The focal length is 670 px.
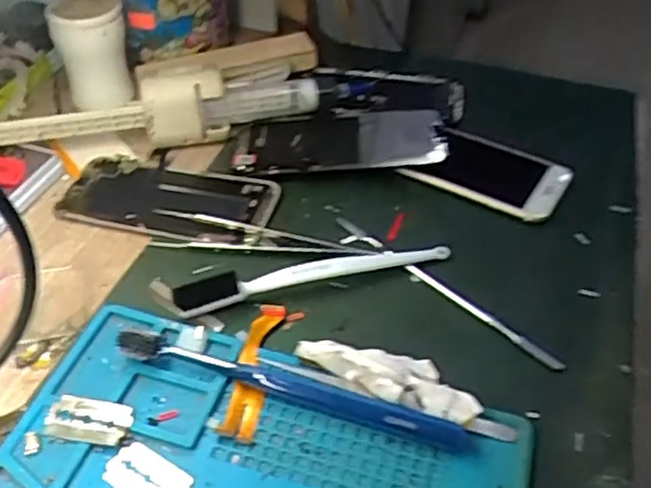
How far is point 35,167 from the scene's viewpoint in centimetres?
48.3

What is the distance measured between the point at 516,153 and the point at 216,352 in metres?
0.273

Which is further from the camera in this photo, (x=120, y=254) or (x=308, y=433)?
(x=120, y=254)

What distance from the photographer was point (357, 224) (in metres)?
0.463

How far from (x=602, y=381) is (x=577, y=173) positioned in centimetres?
17.3

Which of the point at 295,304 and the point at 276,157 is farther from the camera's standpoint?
the point at 276,157

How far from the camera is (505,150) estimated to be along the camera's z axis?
0.509 metres

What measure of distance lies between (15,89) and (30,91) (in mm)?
14

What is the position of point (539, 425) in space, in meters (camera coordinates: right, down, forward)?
(0.110, 0.093, 0.347)

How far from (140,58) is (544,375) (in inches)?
16.44

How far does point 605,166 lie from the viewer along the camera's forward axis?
1.617ft

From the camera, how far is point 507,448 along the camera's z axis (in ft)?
1.098

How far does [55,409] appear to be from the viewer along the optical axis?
0.342 meters

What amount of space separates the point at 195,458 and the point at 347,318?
0.118 metres

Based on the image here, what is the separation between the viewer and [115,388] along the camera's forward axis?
1.167ft

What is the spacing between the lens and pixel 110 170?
49.0 cm

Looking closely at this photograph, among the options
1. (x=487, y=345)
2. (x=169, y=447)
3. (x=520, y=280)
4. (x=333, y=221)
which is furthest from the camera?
(x=333, y=221)

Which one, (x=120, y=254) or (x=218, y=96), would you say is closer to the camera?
(x=120, y=254)

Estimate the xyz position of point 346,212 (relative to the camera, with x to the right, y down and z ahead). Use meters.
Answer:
(0.015, -0.022, 0.464)

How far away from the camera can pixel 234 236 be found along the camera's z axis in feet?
1.451

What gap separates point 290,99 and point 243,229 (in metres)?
0.124

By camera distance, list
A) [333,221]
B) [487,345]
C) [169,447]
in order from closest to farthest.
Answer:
[169,447] < [487,345] < [333,221]

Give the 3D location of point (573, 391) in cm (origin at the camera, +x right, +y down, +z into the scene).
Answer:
(13.3, 7.9, 36.1)
